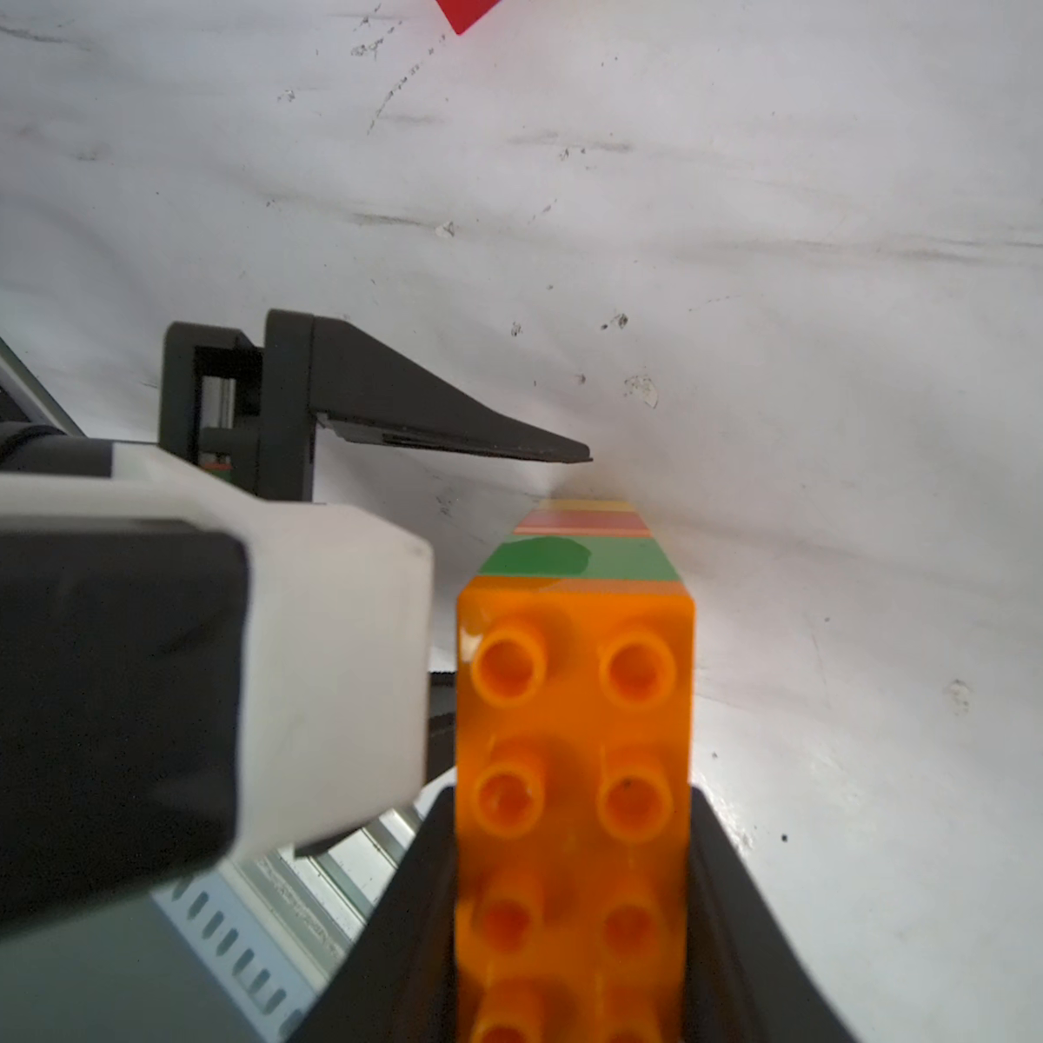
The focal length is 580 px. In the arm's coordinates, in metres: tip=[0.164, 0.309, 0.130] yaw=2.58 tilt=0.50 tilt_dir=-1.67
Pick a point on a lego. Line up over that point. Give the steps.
Lego: at (576, 685)
Spot straight below the gripper: (572, 832)
Gap right in the image ≈ 0.004 m
Gap up in the image ≈ 0.029 m
Image right, in the arm's axes = (cos(yaw), sin(yaw)) = (cos(2.58), sin(2.58)) = (-0.846, 0.533)
Image up, in the arm's axes = (-sin(yaw), cos(yaw)) = (-0.533, -0.846)
Move = gap right * image right + gap up * image up = 0.004 * (-0.846, 0.533) + 0.029 * (-0.533, -0.846) = (-0.019, -0.022) m
Goal = tip + move = (0.164, 0.309) + (-0.019, -0.022) = (0.145, 0.287) m
Length of the move = sqrt((-0.019)^2 + (-0.022)^2) = 0.029 m
Lined up before moving (within 0.02 m)? 0.029 >= 0.02, so no
